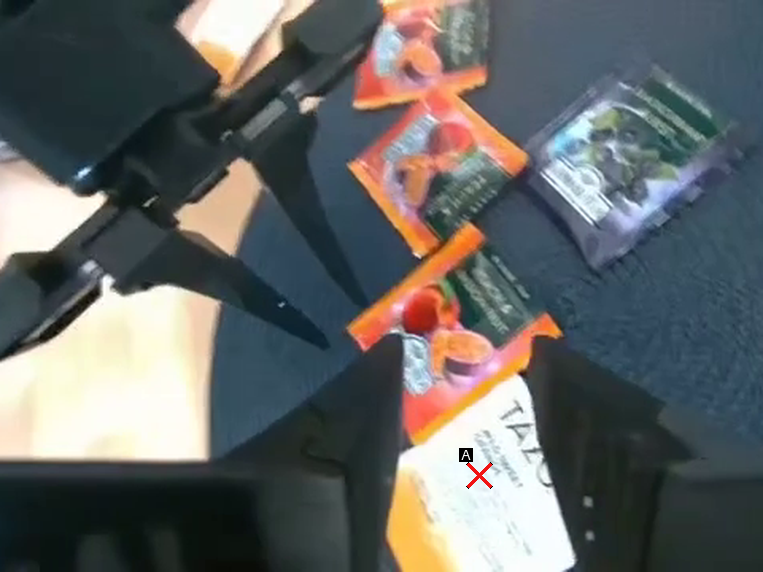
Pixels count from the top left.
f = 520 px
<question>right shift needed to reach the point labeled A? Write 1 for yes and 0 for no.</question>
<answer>1</answer>
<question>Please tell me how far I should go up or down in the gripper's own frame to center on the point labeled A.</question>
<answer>Estimate: 8.0 cm down.</answer>
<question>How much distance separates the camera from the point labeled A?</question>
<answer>It's roughly 19.5 cm from the lens.</answer>
